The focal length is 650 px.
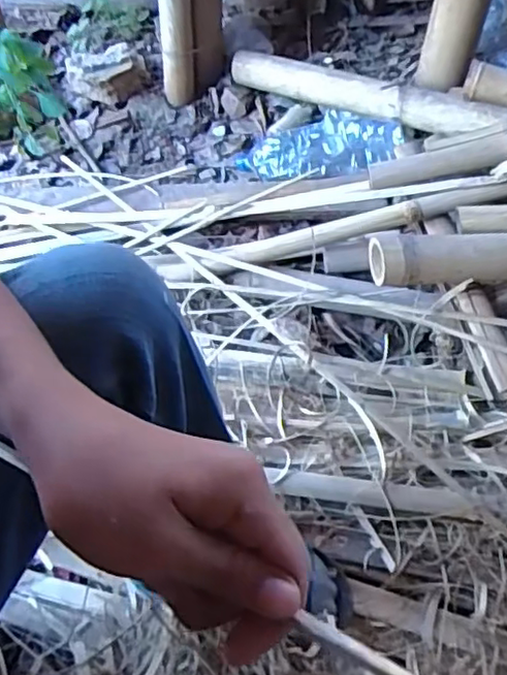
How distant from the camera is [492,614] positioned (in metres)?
0.739

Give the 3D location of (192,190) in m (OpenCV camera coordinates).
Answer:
(-0.110, -0.266, 1.153)

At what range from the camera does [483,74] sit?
1059 mm

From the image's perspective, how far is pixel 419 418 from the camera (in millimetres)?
869

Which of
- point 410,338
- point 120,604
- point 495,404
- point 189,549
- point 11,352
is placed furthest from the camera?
point 410,338

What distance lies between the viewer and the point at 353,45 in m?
1.371

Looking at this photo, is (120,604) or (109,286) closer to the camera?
(109,286)

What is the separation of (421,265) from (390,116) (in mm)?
411

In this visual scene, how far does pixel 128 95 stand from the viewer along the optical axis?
128.5 centimetres

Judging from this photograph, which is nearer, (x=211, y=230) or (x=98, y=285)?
(x=98, y=285)

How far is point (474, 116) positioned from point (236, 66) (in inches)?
19.26

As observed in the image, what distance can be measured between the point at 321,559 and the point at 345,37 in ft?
3.650

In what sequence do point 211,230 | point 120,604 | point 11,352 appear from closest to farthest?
point 11,352 → point 120,604 → point 211,230

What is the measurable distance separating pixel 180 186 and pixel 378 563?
0.715 meters

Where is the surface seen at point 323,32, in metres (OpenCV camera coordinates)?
(0.157, -0.682, 1.394)

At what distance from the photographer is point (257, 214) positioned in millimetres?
1102

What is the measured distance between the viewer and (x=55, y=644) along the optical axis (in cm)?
74.3

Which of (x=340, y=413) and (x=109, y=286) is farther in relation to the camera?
(x=340, y=413)

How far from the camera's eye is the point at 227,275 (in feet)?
3.247

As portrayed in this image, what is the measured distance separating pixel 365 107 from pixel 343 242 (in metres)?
0.335

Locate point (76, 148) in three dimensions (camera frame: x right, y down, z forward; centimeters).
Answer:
(-34.2, -36.8, 123.2)

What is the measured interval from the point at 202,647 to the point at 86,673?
0.401 ft

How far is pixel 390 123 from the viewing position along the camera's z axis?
1.149 metres
